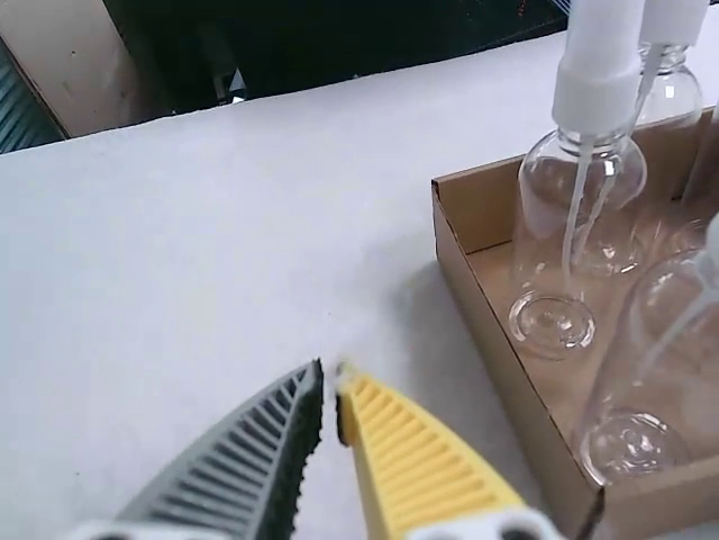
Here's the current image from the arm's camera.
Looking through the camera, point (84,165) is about 378 millimetres away.
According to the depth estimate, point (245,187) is 327 millimetres from the camera.
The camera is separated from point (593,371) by 200 millimetres.
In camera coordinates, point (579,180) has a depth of 162 millimetres.
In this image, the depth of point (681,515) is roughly 155 millimetres.
